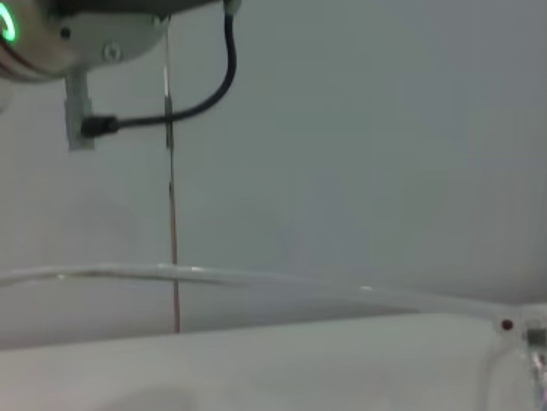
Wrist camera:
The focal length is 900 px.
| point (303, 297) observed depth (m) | 0.835 |
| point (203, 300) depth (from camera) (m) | 0.818 |
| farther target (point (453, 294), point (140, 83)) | point (453, 294) |
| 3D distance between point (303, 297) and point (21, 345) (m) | 0.249 |
